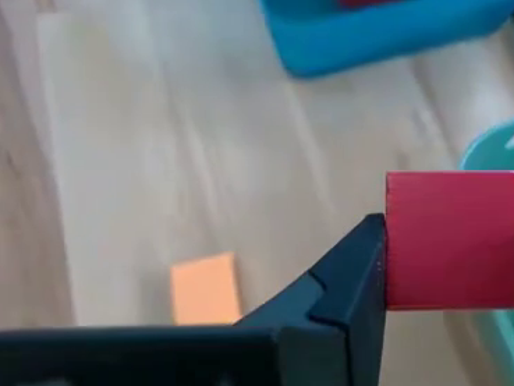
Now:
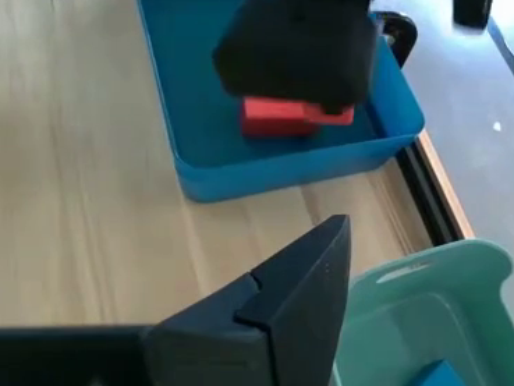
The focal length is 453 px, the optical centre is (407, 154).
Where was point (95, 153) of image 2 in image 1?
[192, 36]
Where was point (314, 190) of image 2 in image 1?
[424, 60]
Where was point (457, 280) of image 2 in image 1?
out of view
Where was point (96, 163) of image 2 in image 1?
[195, 45]
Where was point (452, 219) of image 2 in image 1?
out of view
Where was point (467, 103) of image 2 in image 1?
out of view
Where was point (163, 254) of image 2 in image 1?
[271, 133]
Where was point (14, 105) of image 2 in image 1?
out of view
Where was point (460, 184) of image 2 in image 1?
out of view
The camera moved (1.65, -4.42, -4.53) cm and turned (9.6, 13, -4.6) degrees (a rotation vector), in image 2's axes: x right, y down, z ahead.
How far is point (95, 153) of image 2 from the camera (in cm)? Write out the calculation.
Same point in image 1: (192, 36)
Lens distortion: small
Without the rotation = (192, 36) rotated by (-9.6, -13, 4.6) degrees = (68, 81)
Disparity in y = 81 - 153 = -72 px
Pixels from centre = 81 - 154 = -73 px
Depth = (focal length * move down - pixels from centre * move ahead) / disparity = (453 * (-4.42) - (-73) * (-4.53)) / (-72) = (-2002.26 - 330.69) / (-72) = -2332.95 / (-72) = 32.4 cm
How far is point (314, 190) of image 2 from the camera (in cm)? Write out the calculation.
Same point in image 1: (424, 60)
Lens distortion: small
Without the rotation = (424, 60) rotated by (-9.6, -13, 4.6) degrees = (325, 134)
Disparity in y = 134 - 190 = -56 px
Pixels from centre = 134 - 154 = -20 px
Depth = (focal length * move down - pixels from centre * move ahead) / disparity = (453 * (-4.42) - (-20) * (-4.53)) / (-56) = (-2002.26 - 90.6) / (-56) = -2092.86 / (-56) = 37.4 cm
